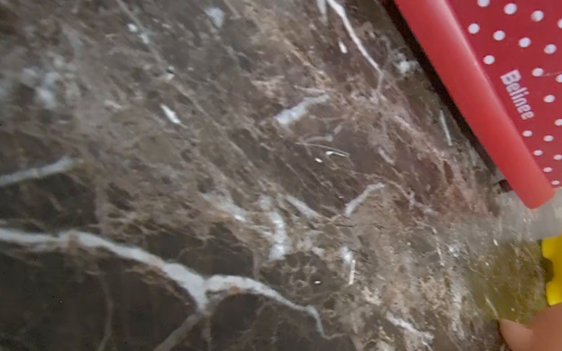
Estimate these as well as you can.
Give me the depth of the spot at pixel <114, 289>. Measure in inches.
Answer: 5.2 inches
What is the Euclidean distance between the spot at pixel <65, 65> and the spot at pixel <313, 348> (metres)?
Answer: 0.126 metres
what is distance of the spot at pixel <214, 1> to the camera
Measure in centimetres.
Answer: 19.0 centimetres
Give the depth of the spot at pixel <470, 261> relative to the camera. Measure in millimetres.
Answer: 292 millimetres
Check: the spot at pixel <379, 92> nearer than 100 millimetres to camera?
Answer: Nope
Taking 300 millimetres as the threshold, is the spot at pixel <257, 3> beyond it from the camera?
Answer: Nope
